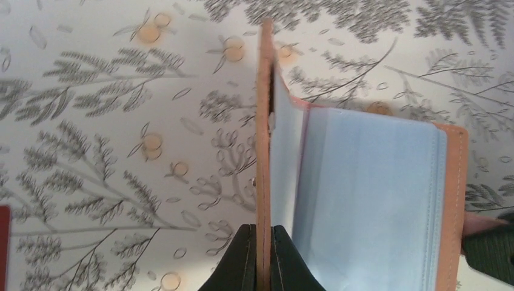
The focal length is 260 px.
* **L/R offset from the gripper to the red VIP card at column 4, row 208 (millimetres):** left: 121
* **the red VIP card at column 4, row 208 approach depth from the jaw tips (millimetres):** 24
